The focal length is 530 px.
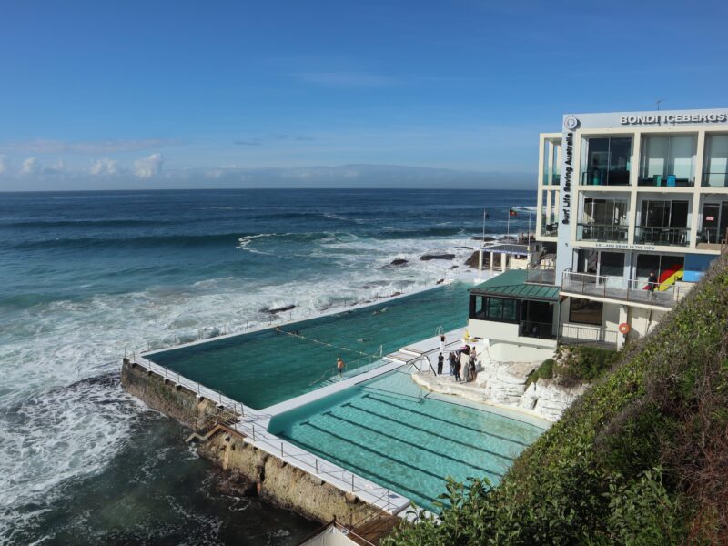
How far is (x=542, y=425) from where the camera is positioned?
1811 cm

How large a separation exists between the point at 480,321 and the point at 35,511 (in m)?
15.6

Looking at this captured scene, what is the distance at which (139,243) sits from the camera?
221 feet

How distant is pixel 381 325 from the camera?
30.5m

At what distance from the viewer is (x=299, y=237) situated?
77562 millimetres

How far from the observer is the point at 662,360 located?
920cm

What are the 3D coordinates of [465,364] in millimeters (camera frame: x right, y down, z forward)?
(4106, 3701, 21484)

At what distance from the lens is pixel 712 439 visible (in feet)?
22.3

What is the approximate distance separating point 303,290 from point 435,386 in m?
22.5

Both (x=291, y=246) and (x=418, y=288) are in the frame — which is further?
(x=291, y=246)

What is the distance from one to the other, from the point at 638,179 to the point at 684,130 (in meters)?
2.03

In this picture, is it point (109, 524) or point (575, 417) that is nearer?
point (575, 417)

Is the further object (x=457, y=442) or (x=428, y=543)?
(x=457, y=442)

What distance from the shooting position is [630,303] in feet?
59.0

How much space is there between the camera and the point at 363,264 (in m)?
55.0

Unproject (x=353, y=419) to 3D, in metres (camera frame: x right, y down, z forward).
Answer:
(-0.37, 5.21, 18.95)

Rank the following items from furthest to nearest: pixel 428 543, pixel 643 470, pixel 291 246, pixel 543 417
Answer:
pixel 291 246
pixel 543 417
pixel 643 470
pixel 428 543

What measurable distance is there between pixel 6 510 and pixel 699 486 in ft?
57.5

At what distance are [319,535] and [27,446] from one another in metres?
13.8

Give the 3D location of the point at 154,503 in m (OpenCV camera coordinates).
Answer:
(-6.19, 6.81, 15.67)

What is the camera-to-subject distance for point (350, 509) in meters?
13.9

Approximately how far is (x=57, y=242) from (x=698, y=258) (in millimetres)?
70310

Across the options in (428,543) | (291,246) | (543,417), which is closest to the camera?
(428,543)
